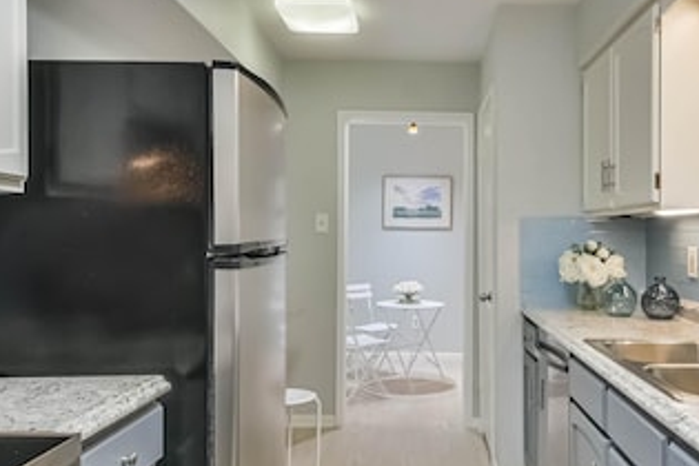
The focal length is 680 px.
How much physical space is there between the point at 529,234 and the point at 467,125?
4.57ft

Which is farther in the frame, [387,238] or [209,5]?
[387,238]

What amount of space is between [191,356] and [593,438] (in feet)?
3.90

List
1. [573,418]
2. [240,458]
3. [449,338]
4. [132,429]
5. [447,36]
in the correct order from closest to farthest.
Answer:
1. [132,429]
2. [240,458]
3. [573,418]
4. [447,36]
5. [449,338]

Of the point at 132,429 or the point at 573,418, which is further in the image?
the point at 573,418

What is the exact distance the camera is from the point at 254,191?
1915 mm

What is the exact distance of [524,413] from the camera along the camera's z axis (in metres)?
3.33

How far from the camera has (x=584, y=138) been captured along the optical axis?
3317 mm

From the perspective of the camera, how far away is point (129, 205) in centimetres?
175

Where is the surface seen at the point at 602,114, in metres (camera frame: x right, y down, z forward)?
(1.15, -0.54, 3.00)

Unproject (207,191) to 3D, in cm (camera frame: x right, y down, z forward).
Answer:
(-34, -10, 173)

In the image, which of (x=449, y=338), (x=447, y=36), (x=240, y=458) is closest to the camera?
(x=240, y=458)

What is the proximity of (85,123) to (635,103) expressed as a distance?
193 cm

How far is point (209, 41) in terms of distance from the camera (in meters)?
3.09

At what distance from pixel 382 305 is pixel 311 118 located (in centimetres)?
231

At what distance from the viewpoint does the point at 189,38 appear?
9.99 feet

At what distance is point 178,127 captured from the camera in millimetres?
1744

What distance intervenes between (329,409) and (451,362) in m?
2.52

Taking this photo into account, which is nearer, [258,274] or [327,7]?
[258,274]

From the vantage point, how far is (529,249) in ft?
11.1

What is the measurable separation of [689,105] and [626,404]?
1.22m

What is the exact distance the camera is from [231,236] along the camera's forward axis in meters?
1.77

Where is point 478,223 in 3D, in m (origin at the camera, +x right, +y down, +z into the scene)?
(0.84, -0.06, 4.35)
